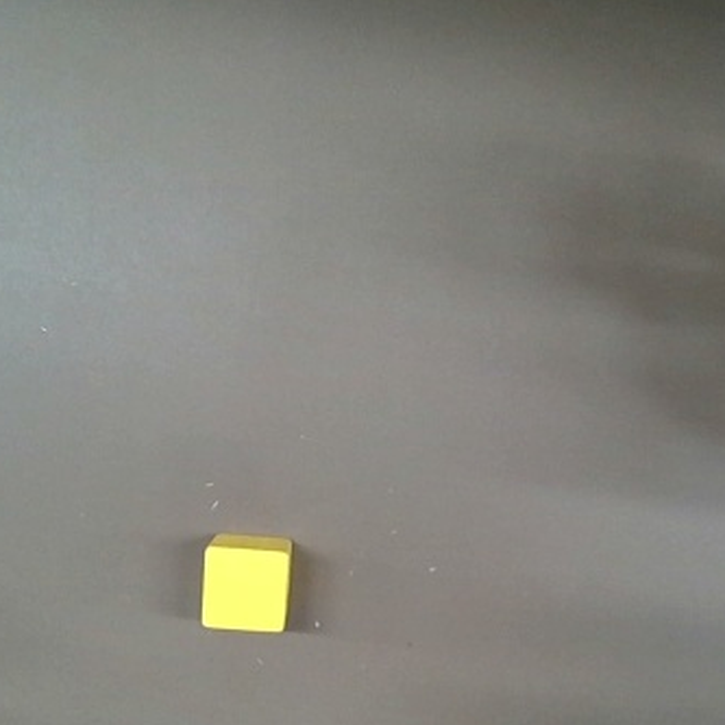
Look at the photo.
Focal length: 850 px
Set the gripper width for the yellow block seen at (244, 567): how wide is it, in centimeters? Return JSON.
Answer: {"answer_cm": 4.9}
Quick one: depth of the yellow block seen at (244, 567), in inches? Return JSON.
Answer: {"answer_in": 19.3}
